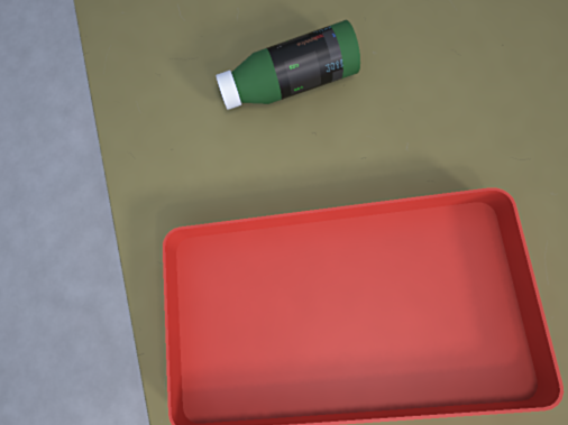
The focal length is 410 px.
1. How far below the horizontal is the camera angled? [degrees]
Approx. 73 degrees.
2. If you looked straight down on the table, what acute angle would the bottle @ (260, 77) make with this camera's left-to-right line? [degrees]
Approx. 18 degrees.
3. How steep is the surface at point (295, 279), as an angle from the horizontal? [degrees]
Approx. 0 degrees.
